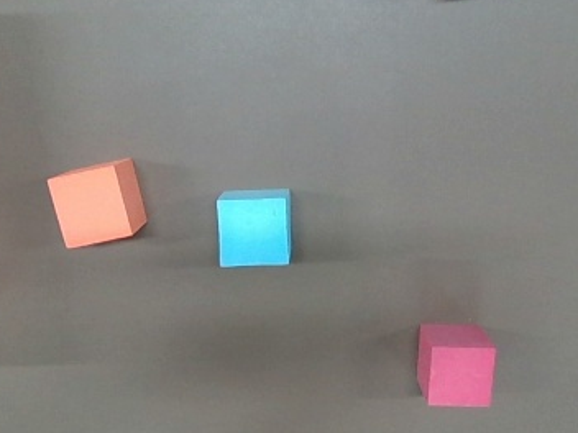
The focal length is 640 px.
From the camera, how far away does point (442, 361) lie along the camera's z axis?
0.570 meters

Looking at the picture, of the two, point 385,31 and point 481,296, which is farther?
point 481,296

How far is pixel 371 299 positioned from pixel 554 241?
0.183 metres

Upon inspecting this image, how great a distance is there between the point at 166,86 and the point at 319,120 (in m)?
0.142

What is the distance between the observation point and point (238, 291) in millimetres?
622

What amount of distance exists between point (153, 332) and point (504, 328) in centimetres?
35.0

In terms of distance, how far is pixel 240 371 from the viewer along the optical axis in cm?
63.9

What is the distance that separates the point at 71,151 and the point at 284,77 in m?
0.209

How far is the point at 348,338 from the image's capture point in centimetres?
63.0

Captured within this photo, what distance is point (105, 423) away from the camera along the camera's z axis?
653 mm

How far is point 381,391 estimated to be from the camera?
0.641m

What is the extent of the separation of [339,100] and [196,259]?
0.202 m

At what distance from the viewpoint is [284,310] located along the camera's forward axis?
62.5 centimetres

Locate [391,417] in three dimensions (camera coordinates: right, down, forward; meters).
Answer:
(0.106, 0.208, 0.647)

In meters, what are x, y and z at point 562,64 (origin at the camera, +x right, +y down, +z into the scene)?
(0.246, -0.136, 0.574)

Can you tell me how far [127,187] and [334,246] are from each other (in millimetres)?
199

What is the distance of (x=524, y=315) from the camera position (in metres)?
0.622

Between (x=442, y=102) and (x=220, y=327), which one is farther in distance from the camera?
(x=220, y=327)

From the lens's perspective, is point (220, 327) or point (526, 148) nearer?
point (526, 148)

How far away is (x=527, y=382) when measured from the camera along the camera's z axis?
63.6cm

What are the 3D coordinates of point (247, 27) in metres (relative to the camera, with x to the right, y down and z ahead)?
(-0.037, -0.167, 0.572)
